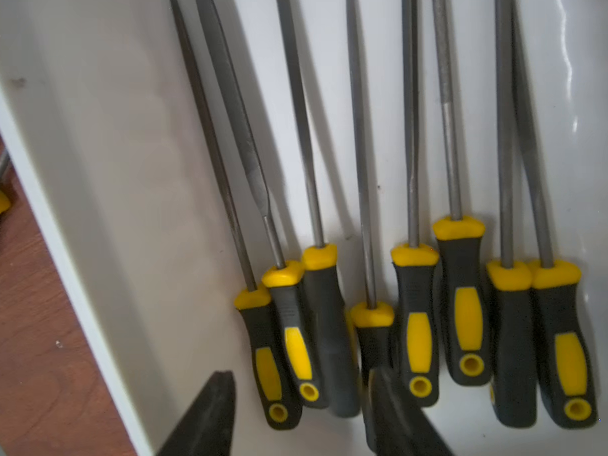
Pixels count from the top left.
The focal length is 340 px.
What is the real-world size of the handle at [566, 377] at its longest? Measure in mm. Number only.

57

I'd like the distance from the camera to the handle at [566, 377]. Measure in mm. Number only.

120

